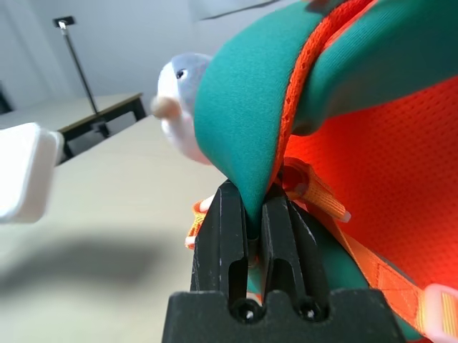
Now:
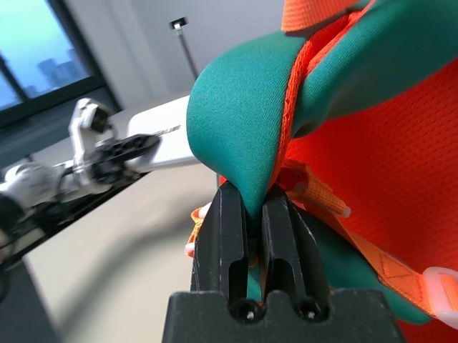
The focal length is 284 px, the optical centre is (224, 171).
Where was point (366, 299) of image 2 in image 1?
on the gripper
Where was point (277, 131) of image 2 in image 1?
moved
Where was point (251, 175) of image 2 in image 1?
moved
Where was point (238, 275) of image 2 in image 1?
on the gripper
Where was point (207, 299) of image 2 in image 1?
on the gripper
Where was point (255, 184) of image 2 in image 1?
moved
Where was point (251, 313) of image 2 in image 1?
on the gripper
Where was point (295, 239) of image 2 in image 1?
on the gripper
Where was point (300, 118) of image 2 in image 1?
on the gripper
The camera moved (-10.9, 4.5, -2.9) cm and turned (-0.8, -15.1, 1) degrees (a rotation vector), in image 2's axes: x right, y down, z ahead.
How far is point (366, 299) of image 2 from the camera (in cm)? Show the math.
Match in image 1: it moves with the camera, so can't triangulate
Depth ≈ 6.0 cm
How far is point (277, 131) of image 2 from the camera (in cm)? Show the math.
Match in image 1: it moved, so can't triangulate
Depth ≈ 9.2 cm
